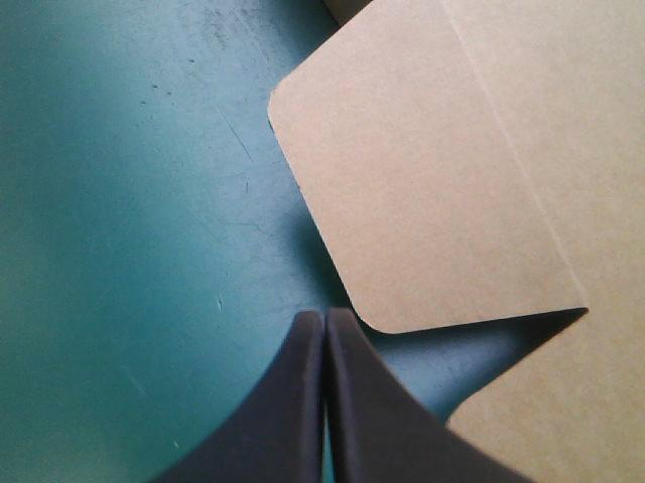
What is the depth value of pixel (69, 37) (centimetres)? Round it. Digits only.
33
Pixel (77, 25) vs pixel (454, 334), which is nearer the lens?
pixel (454, 334)
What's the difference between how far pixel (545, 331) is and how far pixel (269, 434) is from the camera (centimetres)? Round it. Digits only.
19
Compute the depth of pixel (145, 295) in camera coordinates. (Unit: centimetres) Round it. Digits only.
27
